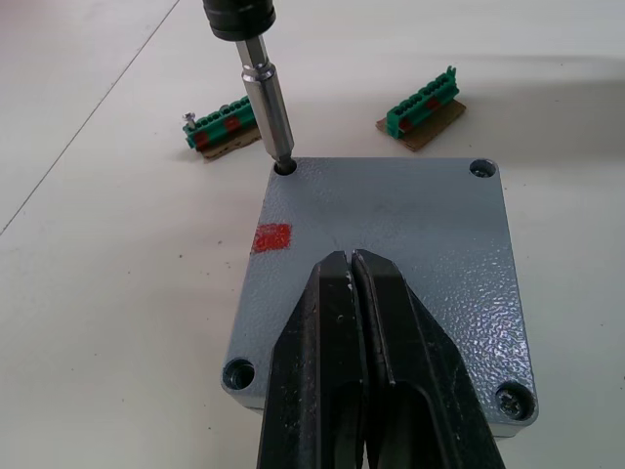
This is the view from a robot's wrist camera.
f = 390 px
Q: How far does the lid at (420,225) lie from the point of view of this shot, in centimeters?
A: 11.1 cm.
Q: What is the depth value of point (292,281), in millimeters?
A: 105 mm.
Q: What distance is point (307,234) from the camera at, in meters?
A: 0.114 m.
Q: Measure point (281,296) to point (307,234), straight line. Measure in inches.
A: 0.8 in.
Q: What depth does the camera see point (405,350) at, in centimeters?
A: 6.3 cm.
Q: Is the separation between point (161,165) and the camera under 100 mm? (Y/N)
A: N.
